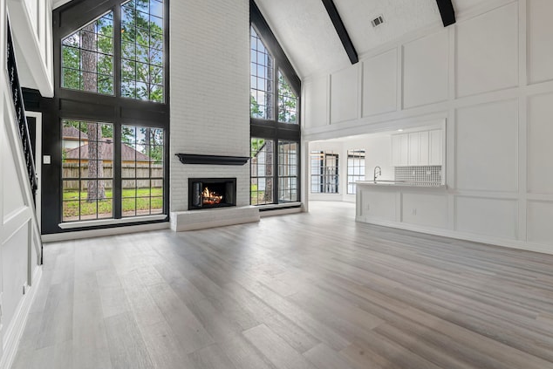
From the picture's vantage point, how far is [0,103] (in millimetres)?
1719

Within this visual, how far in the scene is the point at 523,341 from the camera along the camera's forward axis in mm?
2000

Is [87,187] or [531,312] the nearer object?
[531,312]

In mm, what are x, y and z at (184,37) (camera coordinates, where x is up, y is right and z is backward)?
(3314, -2082, -6209)

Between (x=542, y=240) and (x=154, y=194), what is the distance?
7159 millimetres

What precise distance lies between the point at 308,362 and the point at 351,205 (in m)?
9.42

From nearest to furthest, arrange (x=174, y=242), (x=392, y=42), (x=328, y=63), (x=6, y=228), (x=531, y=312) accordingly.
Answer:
(x=6, y=228), (x=531, y=312), (x=174, y=242), (x=392, y=42), (x=328, y=63)

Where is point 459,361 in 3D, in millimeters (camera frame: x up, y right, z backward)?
(-1154, 1190, -1776)

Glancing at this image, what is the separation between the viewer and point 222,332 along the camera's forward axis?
6.89ft

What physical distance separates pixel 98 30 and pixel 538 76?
787 centimetres

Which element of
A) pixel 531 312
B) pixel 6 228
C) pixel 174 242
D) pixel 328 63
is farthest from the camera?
pixel 328 63

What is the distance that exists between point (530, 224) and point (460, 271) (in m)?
2.12

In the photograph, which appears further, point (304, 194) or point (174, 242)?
point (304, 194)

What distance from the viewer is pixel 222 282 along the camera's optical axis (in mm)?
3084

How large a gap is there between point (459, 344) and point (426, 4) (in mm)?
6009

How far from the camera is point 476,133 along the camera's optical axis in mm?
5011

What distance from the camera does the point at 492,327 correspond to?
2.17 meters

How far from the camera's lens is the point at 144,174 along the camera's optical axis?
19.3 feet

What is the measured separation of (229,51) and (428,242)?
6.19 m

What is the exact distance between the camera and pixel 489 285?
3.01 metres

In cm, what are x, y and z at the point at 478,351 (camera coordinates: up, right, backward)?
(-115, 139, -187)

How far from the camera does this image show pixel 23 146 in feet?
9.03

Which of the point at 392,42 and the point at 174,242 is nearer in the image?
the point at 174,242
